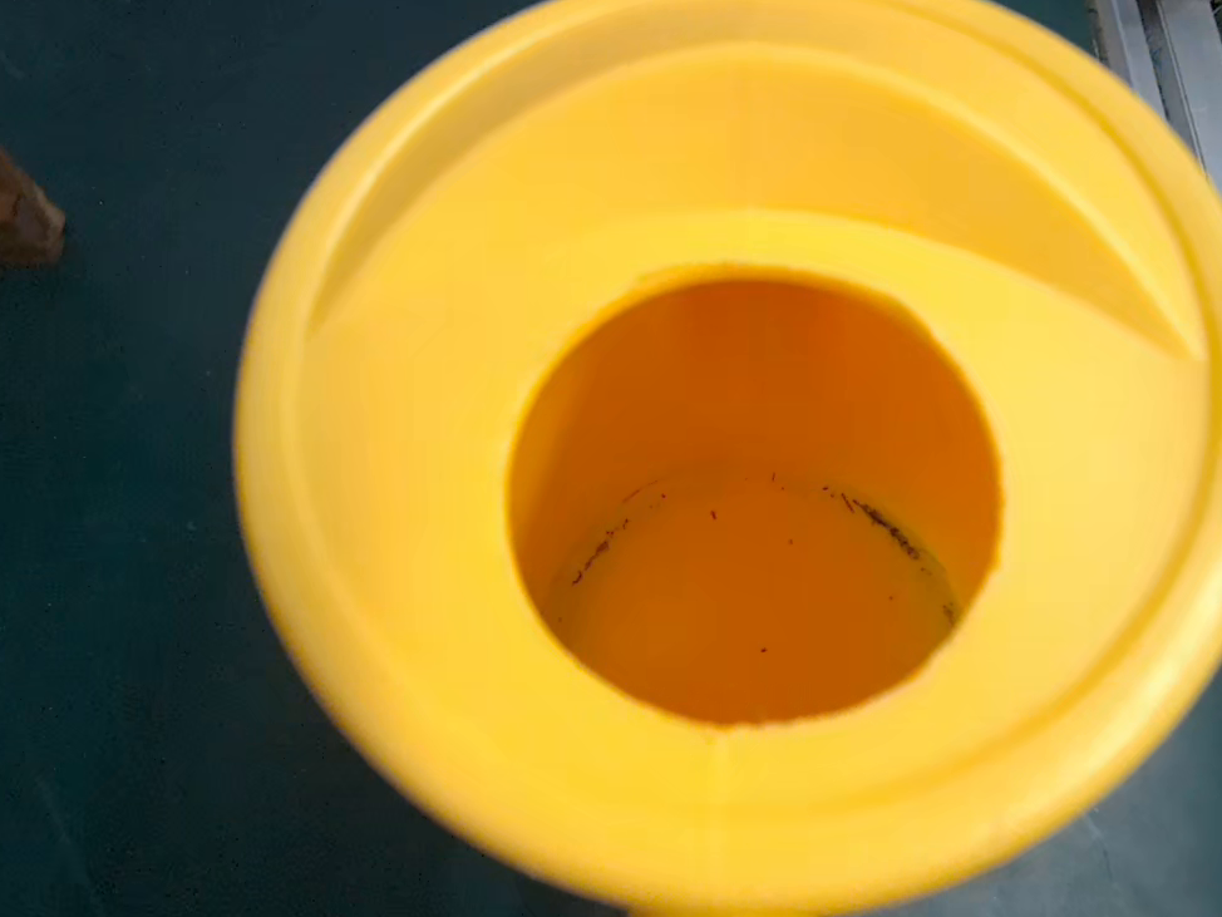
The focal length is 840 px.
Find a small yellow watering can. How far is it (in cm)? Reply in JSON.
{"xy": [798, 274], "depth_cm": 7.1}
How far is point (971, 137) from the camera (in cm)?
7.1
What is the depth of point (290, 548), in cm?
6.1
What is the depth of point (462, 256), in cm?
7.0
